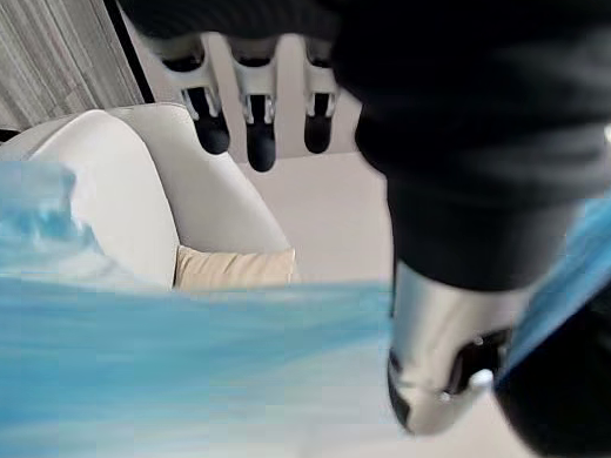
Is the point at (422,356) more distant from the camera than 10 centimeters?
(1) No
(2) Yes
(1)
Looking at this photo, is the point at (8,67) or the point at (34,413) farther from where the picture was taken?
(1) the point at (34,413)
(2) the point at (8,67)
(2)
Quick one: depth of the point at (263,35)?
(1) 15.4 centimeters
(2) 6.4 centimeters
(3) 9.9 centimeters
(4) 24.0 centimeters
(2)
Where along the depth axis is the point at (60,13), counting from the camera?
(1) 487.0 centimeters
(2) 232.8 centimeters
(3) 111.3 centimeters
(3)
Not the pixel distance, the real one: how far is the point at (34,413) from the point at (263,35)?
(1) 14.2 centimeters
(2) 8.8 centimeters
(1)
